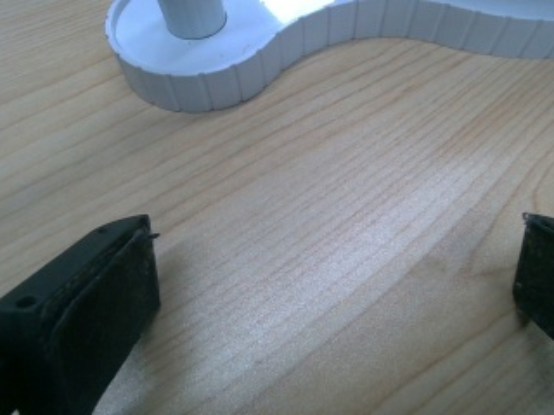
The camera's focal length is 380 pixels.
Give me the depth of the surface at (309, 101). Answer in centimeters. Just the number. 12.3
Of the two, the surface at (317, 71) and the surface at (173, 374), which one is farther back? surface at (317, 71)
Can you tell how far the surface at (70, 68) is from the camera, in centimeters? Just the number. 13.5
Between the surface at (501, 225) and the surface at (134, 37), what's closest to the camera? surface at (501, 225)
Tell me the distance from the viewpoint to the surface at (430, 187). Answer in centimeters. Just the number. 10.7
